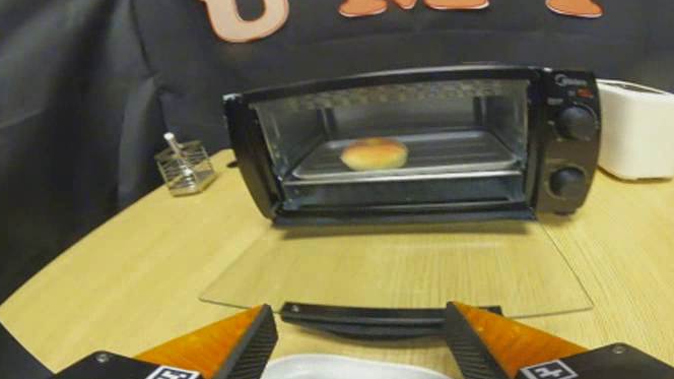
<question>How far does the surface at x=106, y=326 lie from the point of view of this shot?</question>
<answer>It's roughly 26.3 centimetres from the lens.</answer>
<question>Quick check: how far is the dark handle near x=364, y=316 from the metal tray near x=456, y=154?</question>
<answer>approx 23.4 centimetres</answer>
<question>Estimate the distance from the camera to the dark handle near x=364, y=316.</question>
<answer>Roughly 19.8 centimetres.</answer>
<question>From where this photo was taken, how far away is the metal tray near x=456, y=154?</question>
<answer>Close to 34.9 centimetres.</answer>
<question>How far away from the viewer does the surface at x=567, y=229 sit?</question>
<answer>The depth is 28.4 centimetres.</answer>
